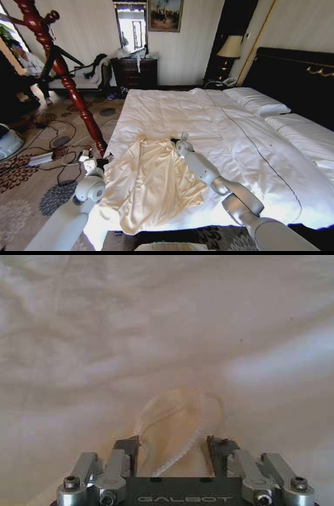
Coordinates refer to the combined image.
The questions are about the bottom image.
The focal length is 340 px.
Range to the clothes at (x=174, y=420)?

Around 27.0 cm.

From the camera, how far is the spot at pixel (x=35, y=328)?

The depth is 47.2 cm.

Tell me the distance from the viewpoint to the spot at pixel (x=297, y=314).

Its depth is about 33.5 cm.

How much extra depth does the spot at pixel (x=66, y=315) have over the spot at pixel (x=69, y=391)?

Looks like 13.3 cm.

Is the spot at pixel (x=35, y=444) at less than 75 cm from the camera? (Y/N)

Y

